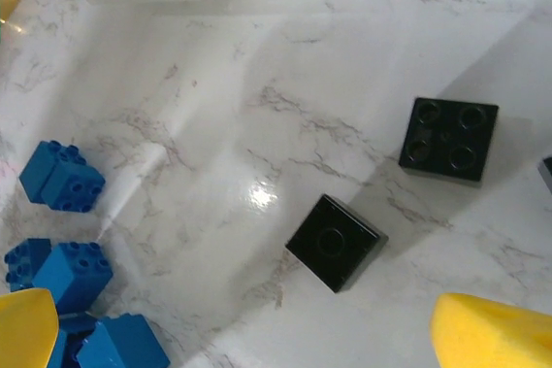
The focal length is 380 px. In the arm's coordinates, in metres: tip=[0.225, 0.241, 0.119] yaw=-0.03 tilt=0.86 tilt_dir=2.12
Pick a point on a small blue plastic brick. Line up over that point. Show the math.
Small blue plastic brick: pixel (121, 357)
Going straight down, the gripper lands at: (366, 290)
Offset right in the image ≈ -0.129 m
Offset up in the image ≈ -0.040 m
Image right, in the arm's axes = (cos(yaw), sin(yaw)) = (cos(-0.03), sin(-0.03)) = (1.000, -0.030)
Image up, in the arm's axes = (-sin(yaw), cos(yaw)) = (0.030, 1.000)
Move = offset right · image right + offset up · image up = -0.129 · (1.000, -0.030) + (-0.040) · (0.030, 1.000) = (-0.130, -0.036) m
New position = tip + move = (0.225, 0.241) + (-0.130, -0.036) = (0.095, 0.205) m
Length of the move = √((-0.130)² + (-0.036)²) = 0.135 m
Lined up before the move (within 0.02 m)? 0.135 ≥ 0.02, so no
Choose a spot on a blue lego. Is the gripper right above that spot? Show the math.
Blue lego: pixel (24, 258)
Going straight down, the gripper lands at: (366, 290)
Offset right in the image ≈ -0.260 m
Offset up in the image ≈ 0.014 m
Image right, in the arm's axes = (cos(yaw), sin(yaw)) = (cos(-0.03), sin(-0.03)) = (1.000, -0.030)
Image up, in the arm's axes = (-sin(yaw), cos(yaw)) = (0.030, 1.000)
Move = offset right · image right + offset up · image up = -0.260 · (1.000, -0.030) + 0.014 · (0.030, 1.000) = (-0.260, 0.022) m
New position = tip + move = (0.225, 0.241) + (-0.260, 0.022) = (-0.035, 0.263) m
Length of the move = √((-0.260)² + 0.022²) = 0.261 m
Lined up (within 0.02 m)? 0.261 ≥ 0.02, so no
